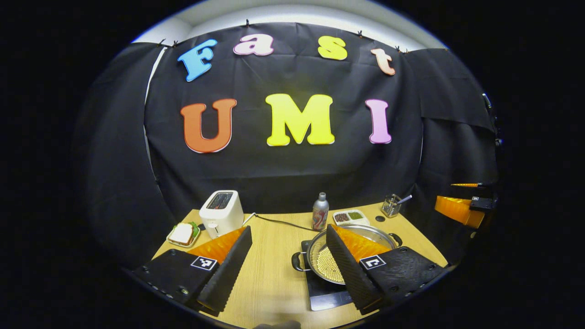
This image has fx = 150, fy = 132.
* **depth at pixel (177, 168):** 24 inches.
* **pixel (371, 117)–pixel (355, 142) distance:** 8 inches.
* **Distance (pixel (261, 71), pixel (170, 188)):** 34 inches.
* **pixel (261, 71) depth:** 22 inches.
